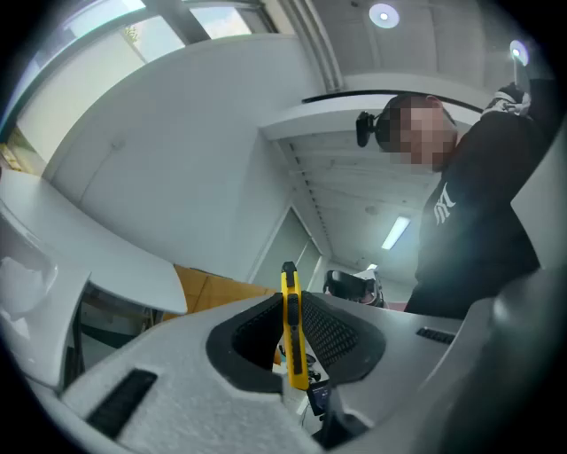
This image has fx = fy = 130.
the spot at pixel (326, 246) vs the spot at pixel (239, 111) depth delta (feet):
12.1
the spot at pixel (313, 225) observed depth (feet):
10.8
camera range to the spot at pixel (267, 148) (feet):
5.1
